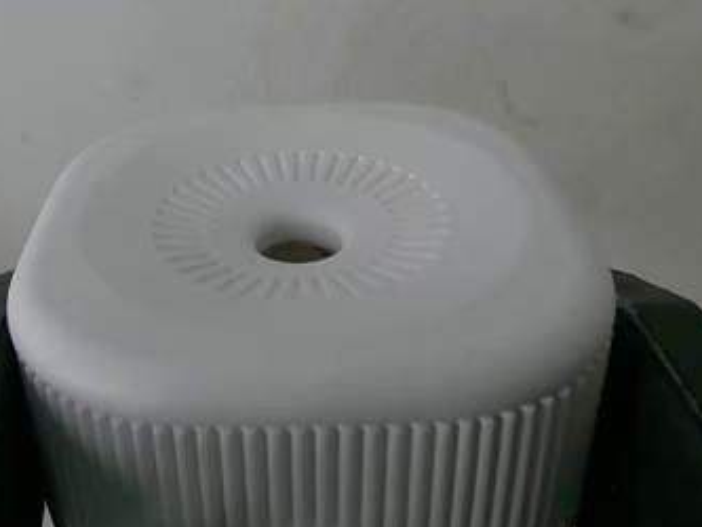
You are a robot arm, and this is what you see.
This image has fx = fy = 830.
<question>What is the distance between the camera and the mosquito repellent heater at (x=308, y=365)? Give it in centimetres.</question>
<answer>6.5 centimetres.</answer>
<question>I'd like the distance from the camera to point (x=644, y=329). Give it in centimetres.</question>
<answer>7.7 centimetres.</answer>
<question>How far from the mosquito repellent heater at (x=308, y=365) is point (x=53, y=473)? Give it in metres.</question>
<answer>0.028 metres.</answer>
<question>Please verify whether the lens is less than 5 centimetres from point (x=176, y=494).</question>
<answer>Nope.</answer>
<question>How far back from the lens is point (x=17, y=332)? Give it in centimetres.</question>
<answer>6.9 centimetres.</answer>
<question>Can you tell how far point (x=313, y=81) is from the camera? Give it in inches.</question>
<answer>6.8 inches.</answer>
